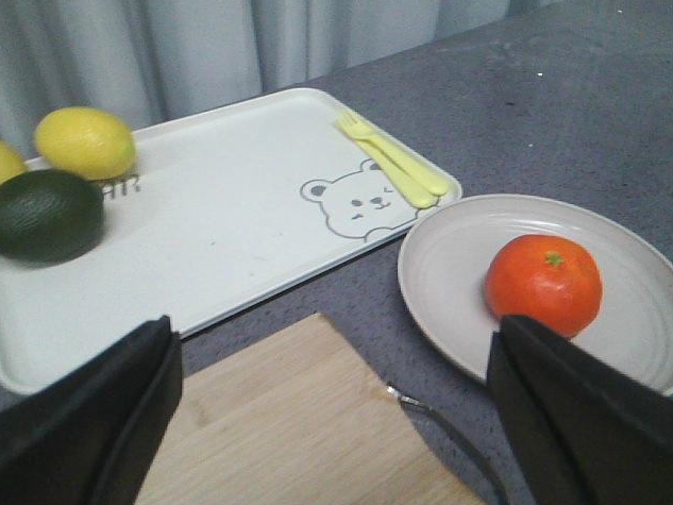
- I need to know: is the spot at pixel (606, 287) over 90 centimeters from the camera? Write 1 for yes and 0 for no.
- 0
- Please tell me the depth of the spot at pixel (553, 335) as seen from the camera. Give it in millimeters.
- The depth is 103 millimeters.
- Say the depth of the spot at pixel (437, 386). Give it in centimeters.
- I'd say 33.1 centimeters.
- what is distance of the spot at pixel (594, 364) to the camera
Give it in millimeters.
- It's 91 millimeters away.
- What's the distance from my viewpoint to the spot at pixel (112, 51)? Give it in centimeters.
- 49.4 centimeters.
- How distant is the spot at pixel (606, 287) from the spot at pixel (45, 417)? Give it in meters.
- I'd say 0.404 meters.
